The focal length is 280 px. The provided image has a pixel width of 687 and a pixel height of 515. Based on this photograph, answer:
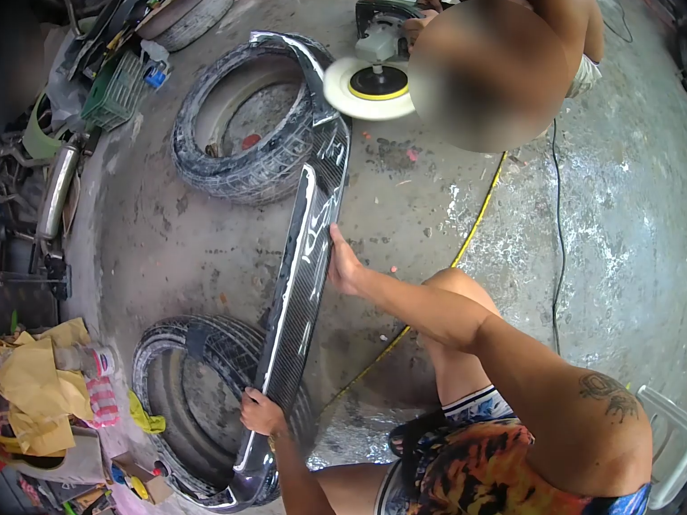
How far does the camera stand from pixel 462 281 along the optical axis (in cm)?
42.7

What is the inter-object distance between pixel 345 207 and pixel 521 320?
626 millimetres

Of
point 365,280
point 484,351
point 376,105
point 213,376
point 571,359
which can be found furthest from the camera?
point 213,376

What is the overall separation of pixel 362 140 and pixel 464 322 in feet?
2.22

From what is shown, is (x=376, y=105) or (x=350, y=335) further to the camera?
(x=350, y=335)

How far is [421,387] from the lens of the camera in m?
0.71

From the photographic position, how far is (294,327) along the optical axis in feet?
1.72

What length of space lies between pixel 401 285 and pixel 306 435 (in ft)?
1.81

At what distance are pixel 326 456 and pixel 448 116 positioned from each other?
1.22 metres

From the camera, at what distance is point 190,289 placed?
0.96 m

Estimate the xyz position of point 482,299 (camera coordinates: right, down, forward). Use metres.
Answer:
(0.230, 0.069, 0.411)

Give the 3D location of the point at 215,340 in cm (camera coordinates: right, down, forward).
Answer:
(-32.8, 21.1, 62.7)

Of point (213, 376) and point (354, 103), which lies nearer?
point (354, 103)

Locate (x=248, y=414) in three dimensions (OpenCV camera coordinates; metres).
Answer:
(-0.202, 0.332, 0.488)

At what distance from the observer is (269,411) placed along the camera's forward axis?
0.49m

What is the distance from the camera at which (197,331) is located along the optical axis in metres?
0.64

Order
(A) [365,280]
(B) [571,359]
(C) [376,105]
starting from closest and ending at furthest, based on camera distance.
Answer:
1. (A) [365,280]
2. (C) [376,105]
3. (B) [571,359]

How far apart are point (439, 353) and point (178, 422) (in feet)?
3.81

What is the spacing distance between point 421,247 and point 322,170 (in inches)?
14.22

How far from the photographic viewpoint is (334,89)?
544mm

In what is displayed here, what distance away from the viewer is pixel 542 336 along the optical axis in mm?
625

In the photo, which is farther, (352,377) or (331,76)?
(352,377)

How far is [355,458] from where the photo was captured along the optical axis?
734 mm
